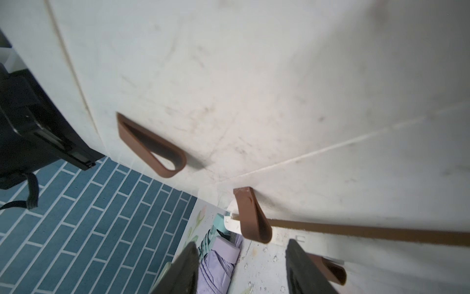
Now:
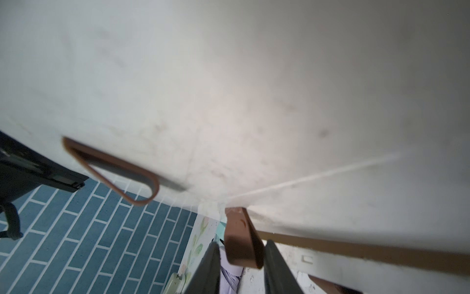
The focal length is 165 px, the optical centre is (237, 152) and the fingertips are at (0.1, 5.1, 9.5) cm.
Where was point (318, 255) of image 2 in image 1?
[309, 235]
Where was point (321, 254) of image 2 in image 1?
[312, 234]
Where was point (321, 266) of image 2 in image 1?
[312, 243]
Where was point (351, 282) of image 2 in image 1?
[337, 256]
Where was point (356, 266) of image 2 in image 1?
[342, 242]
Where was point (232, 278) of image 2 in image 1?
[227, 265]
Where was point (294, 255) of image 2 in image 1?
[288, 235]
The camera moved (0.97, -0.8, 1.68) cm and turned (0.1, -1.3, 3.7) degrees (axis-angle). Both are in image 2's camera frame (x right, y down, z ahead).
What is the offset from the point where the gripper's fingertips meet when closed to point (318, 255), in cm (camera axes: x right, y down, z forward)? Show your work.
Match in image 1: (309, 235)
Lens distortion: small
Without the rotation = (309, 235) rotated by (-0.1, 1.3, -3.7) degrees = (319, 231)
Parallax in y = 231 - 255 = -24 px
Pixels from centre = 231 - 152 = 79 px
Depth = (focal length · move down - pixels from centre · move ahead) / parallax = (165 · (-0.8) - 79 · 1.68) / (-24) = (-132 - 132.72) / (-24) = -264.72 / (-24) = 11.0 cm
Right of the camera ≈ 5.4 cm
Down from the camera ≈ 6.4 cm
Offset = (right, down, depth) - fingertips = (5.4, 6.4, 11.0) - (0.1, 5.1, 9.5) = (5.3, 1.3, 1.5) cm
Between the fingers? no
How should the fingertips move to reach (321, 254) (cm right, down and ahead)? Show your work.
Match in image 1: (312, 234)
Lens distortion: small
Without the rotation = (312, 234) rotated by (-0.1, 1.3, -3.7) degrees = (322, 230)
Parallax in y = 230 - 254 = -24 px
Pixels from centre = 230 - 152 = 78 px
Depth = (focal length · move down - pixels from centre · move ahead) / parallax = (165 · (-0.8) - 78 · 1.68) / (-24) = (-132 - 131.04) / (-24) = -263.04 / (-24) = 11.0 cm
Right of the camera ≈ 5.6 cm
Down from the camera ≈ 6.3 cm
Offset = (right, down, depth) - fingertips = (5.6, 6.3, 11.0) - (0.1, 5.1, 9.5) = (5.5, 1.2, 1.5) cm
Between the fingers? no
